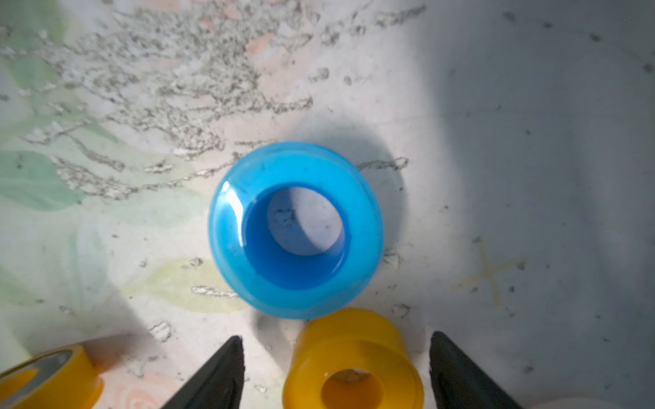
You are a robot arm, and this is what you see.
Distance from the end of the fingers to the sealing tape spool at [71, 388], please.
4.1 in, roughly.
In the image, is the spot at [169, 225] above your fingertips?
Yes.
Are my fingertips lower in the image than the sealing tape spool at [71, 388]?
No.
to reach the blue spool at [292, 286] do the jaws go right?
no
